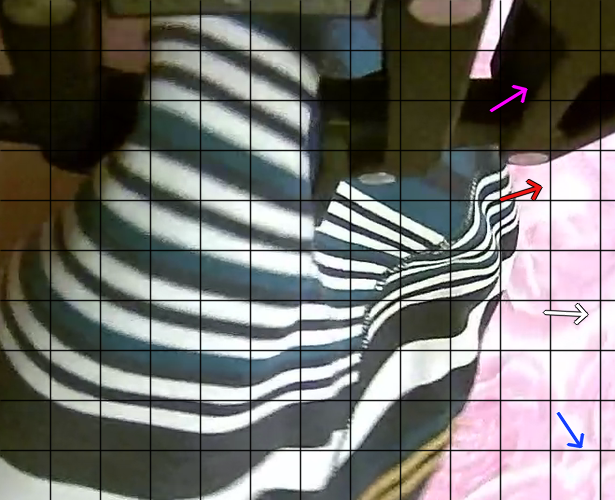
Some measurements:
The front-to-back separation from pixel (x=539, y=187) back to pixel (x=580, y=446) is 4 inches.
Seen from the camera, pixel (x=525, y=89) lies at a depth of 3 inches.
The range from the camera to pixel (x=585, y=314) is 17 inches.
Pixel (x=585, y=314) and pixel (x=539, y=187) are 4 inches apart.
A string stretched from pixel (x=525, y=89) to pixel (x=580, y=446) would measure 17 inches.
